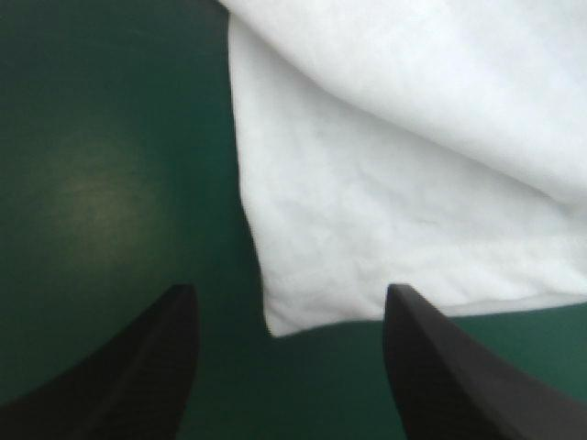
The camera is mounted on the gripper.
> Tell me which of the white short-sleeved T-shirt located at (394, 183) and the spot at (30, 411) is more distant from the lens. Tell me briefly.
The white short-sleeved T-shirt located at (394, 183), by depth.
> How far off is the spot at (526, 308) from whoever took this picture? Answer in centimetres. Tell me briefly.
The spot at (526, 308) sits about 15.3 centimeters away.
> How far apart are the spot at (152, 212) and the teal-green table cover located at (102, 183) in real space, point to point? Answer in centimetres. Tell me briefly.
Around 1.7 centimeters, point to point.
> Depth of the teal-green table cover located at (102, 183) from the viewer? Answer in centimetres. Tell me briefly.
Close to 13.9 centimeters.
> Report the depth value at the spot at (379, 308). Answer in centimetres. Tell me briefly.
It's about 15.2 centimeters away.
